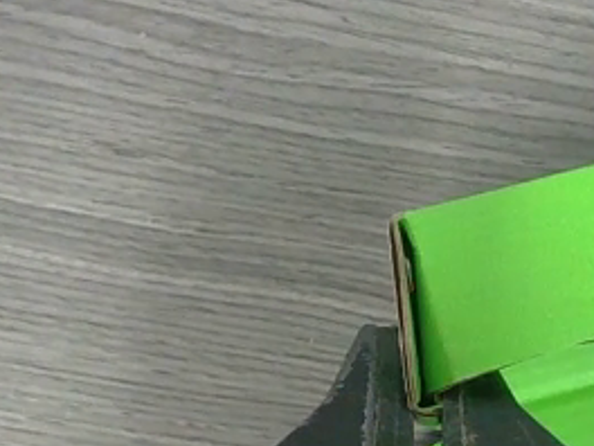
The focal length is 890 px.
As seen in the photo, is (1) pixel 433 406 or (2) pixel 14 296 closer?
(1) pixel 433 406

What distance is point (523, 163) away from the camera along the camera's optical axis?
0.19m

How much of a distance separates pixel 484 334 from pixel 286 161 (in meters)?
0.09

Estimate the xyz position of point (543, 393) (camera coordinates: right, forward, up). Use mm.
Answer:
(52, 181, -36)

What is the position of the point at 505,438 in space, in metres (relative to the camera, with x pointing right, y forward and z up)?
(0.023, 0.094, -0.024)

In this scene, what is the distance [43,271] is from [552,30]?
12.0 centimetres

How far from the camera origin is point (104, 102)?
0.19 metres

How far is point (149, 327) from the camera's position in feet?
0.62

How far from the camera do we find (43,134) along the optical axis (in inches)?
7.61

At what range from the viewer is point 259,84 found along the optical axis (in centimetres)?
19.3

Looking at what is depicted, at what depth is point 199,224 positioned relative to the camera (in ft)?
0.62

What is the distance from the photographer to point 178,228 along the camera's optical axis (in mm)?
190

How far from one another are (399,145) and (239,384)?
0.198ft

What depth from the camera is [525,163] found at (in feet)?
0.62

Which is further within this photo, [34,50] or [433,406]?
[34,50]

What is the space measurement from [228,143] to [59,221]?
3.8cm

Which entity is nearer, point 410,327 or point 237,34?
point 410,327

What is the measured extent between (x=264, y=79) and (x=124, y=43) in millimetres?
30

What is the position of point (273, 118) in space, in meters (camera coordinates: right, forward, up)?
(-0.004, 0.192, 0.022)

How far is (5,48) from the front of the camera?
0.20 m
